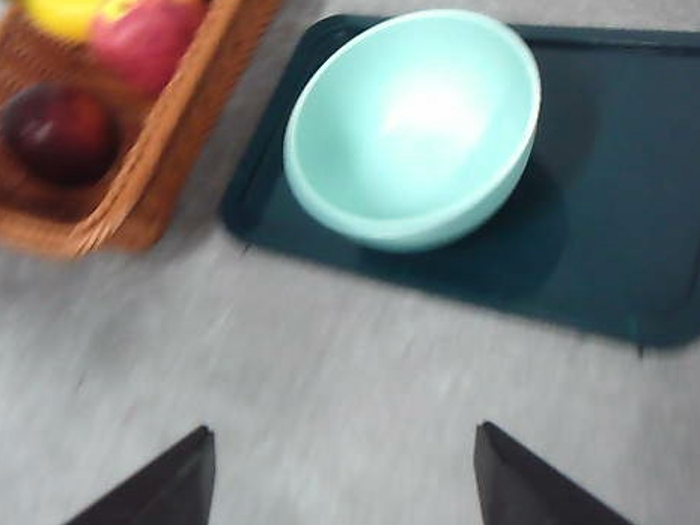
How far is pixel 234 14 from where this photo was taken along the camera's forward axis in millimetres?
408

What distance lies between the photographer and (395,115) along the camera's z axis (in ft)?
1.23

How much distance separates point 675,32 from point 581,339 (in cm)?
16.8

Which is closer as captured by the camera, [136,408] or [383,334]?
[383,334]

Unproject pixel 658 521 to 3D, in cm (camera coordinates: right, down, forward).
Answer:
(12.1, 10.2, 26.6)

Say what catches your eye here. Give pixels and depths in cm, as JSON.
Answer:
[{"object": "plum", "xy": [63, 134], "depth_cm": 42.2}, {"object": "wicker basket", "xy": [158, 149], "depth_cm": 37.7}]

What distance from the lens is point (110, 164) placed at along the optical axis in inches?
17.96

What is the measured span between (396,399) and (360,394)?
0.02m

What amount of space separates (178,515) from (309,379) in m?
0.25

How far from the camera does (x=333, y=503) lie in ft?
1.03

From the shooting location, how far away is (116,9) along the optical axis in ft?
1.37

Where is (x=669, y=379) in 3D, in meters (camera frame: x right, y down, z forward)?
(0.134, 0.049, 0.287)

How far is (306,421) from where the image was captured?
0.34 metres

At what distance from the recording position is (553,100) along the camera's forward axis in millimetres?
366

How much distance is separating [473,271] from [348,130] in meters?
0.10

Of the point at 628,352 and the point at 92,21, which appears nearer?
the point at 628,352

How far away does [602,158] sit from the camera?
33.9cm
